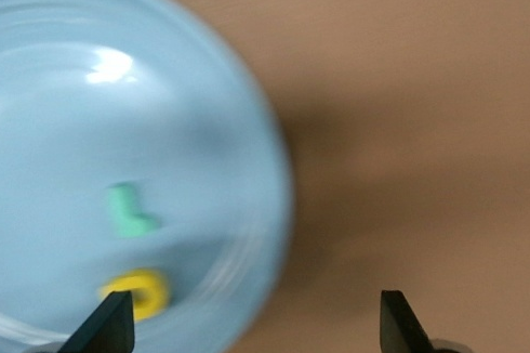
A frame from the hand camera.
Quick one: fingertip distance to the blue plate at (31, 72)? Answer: ~13.6 cm
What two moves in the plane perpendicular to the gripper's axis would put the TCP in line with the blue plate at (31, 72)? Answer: 9.9 cm to the left; 9.0 cm up
